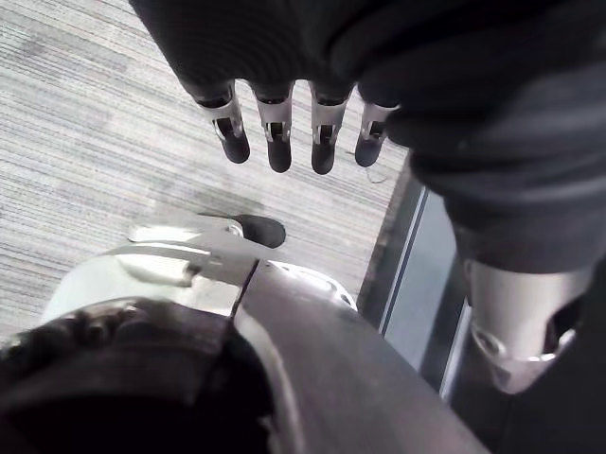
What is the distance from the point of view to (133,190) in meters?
0.504

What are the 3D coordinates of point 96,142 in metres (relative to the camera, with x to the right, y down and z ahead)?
(-0.364, -0.157, 0.485)

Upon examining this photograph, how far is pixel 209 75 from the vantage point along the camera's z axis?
94mm

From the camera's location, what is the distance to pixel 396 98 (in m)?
0.064

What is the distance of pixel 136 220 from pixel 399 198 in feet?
1.657

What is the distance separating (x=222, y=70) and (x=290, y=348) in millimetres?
93

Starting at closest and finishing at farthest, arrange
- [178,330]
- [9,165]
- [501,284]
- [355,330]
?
[501,284] < [178,330] < [355,330] < [9,165]

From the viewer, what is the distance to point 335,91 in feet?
0.359

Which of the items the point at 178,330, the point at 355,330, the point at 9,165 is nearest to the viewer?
the point at 178,330

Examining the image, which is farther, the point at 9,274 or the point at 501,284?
the point at 9,274

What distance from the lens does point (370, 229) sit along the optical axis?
60.5 centimetres

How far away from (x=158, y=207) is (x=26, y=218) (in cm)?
20.3

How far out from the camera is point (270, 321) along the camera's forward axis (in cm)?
10.9

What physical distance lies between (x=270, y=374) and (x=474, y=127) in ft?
0.281

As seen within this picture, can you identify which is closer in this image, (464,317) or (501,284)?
(501,284)

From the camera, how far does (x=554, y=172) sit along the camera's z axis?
0.052m

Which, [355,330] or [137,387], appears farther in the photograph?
[355,330]

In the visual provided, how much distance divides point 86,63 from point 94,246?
0.996 feet

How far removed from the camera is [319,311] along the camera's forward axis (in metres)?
0.122

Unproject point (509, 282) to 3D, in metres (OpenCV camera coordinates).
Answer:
(0.048, 0.011, 0.071)

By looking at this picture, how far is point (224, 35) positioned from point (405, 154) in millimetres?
582

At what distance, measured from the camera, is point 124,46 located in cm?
48.3

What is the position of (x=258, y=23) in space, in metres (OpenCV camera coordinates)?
(-0.013, -0.051, 0.069)
